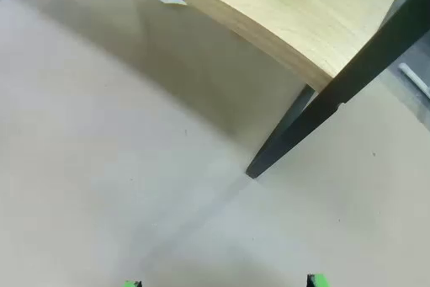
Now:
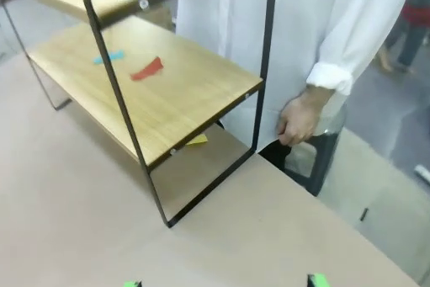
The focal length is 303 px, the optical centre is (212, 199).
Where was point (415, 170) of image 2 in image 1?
[399, 67]
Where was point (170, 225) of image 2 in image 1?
[255, 174]
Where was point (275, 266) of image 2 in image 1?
[398, 220]
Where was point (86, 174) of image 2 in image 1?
[69, 94]
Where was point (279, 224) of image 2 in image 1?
[394, 158]
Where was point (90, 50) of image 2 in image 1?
out of view
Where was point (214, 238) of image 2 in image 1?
[323, 188]
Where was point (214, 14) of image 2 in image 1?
out of view
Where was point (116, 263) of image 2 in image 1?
[173, 256]
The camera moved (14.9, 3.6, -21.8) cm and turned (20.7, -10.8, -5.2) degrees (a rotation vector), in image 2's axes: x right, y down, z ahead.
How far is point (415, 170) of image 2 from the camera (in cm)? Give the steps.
Match in image 1: (399, 67)
Lens distortion: too large to triangulate
Depth ≈ 148.6 cm
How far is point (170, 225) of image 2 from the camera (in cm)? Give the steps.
Match in image 1: (255, 174)
Lens distortion: small
Without the rotation = (255, 174) rotated by (-20.7, 10.8, 5.2) degrees = (316, 295)
Parallax in x = 316 - 170 = 146 px
Pixels from centre = 316 - 212 = 104 px
Depth = (focal length × move right - pixels from centre × move ahead) / parallax = (303 × 14.9 - 104 × (-21.8)) / 146 = (4514.7 - (-2267.2)) / 146 = 6781.9 / 146 = 46.5 cm
